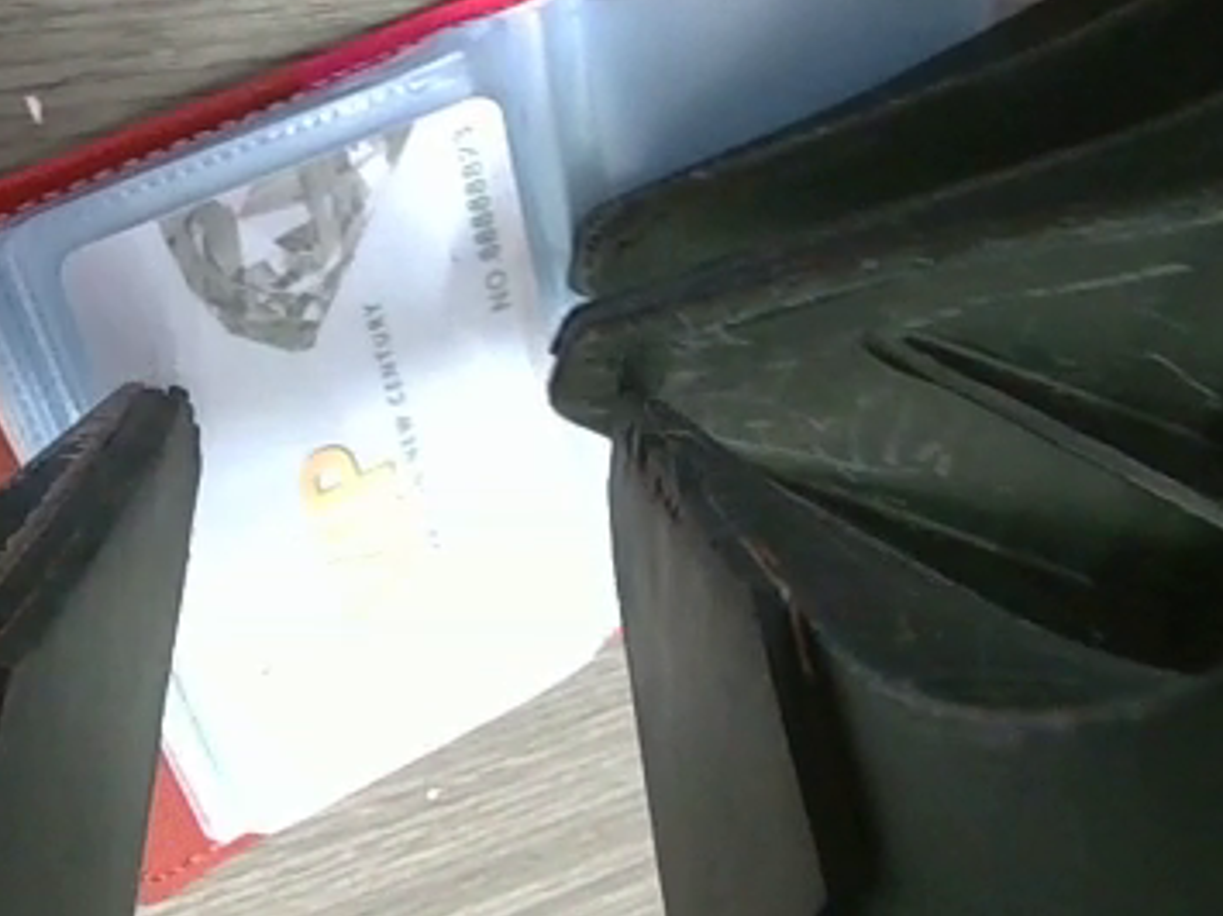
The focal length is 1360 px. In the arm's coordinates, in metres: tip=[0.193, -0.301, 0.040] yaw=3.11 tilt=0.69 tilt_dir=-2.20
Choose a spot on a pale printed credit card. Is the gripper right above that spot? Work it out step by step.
Pale printed credit card: at (360, 332)
Where the gripper would land: (326, 368)
Error right in the image ~ 0.005 m
Error up in the image ~ 0.004 m
Image right, in the arm's axes = (cos(yaw), sin(yaw)) = (cos(3.11), sin(3.11)) = (-1.000, 0.032)
Image up, in the arm's axes = (-sin(yaw), cos(yaw)) = (-0.032, -1.000)
Move = error right * image right + error up * image up = 0.005 * (-1.000, 0.032) + 0.004 * (-0.032, -1.000) = (-0.005, -0.004) m
New position = tip + move = (0.193, -0.301) + (-0.005, -0.004) = (0.188, -0.305) m
Length of the move = sqrt((-0.005)**2 + (-0.004)**2) = 0.006 m
Lined up (within 0.02 m)? 0.006 < 0.02, so yes
